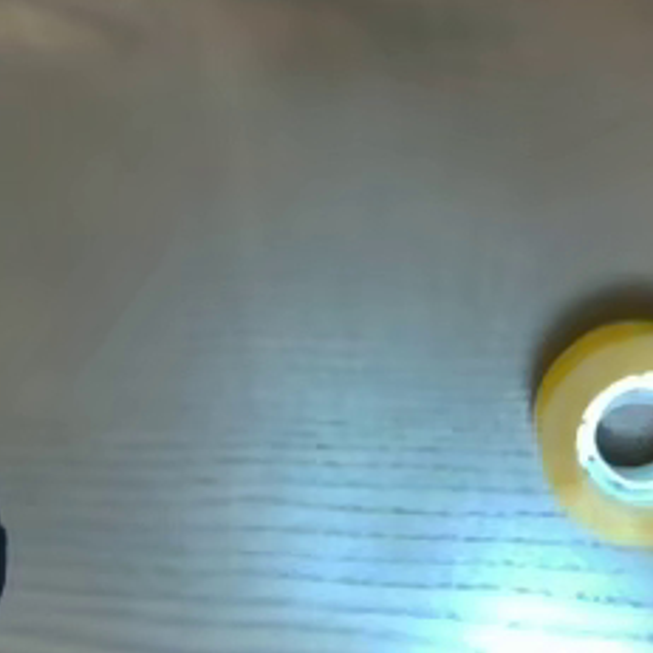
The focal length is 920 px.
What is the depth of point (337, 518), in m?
0.260
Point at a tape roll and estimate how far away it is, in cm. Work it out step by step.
Position in the image: (634, 366)
Opposite edges: (644, 323), (644, 546)
Span in pixels = 546 − 323 = 223 px
Physical span ≈ 5.7 cm
Distance = focal length × physical span ÷ span in pixels = 920 × 5.7 ÷ 223 = 23.5 cm
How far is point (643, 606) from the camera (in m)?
0.256
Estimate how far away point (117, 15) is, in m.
0.257
